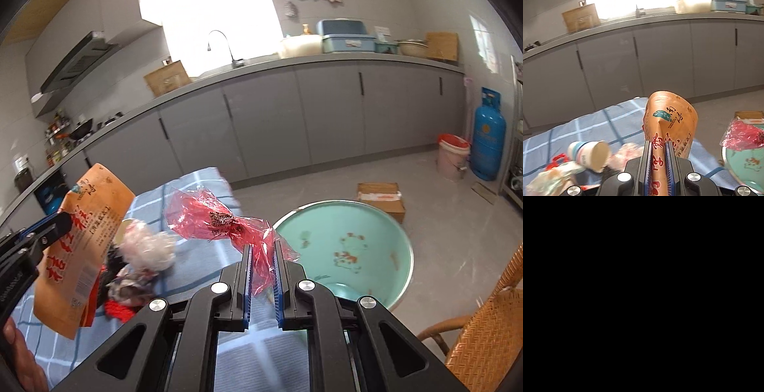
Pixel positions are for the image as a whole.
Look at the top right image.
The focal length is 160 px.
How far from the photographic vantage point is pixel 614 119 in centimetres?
50.2

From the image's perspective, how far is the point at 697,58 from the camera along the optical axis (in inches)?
47.71

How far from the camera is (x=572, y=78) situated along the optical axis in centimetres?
121.3

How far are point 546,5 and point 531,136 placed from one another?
1.415 meters

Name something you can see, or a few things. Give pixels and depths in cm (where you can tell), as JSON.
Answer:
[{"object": "orange snack bag", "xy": [670, 117], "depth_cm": 13.9}, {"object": "crumpled bag", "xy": [551, 180], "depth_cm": 21.1}, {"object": "paper cup", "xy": [589, 155], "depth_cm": 29.4}, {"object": "basin", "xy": [752, 167]}, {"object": "wrapper", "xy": [749, 137], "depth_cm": 16.9}]

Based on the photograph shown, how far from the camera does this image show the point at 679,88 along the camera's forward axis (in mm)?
1325

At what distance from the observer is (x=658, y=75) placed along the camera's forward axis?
4.136 feet

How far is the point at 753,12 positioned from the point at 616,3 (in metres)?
1.397

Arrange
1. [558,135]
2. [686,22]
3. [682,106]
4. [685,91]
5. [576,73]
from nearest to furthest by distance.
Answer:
1. [682,106]
2. [558,135]
3. [686,22]
4. [576,73]
5. [685,91]

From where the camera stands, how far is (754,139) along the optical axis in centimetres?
16.7

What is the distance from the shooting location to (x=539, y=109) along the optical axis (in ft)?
4.264

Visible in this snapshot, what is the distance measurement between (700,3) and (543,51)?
4.140 ft

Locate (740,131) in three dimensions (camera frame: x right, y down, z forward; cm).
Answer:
(12.1, 4.2, 17.5)

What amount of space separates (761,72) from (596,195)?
68.34 inches

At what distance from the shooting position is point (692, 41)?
1.150 m

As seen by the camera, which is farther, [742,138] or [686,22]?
[686,22]

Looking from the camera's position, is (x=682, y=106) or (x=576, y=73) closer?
(x=682, y=106)

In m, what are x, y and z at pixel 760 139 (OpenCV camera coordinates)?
(0.148, 0.052, 0.165)
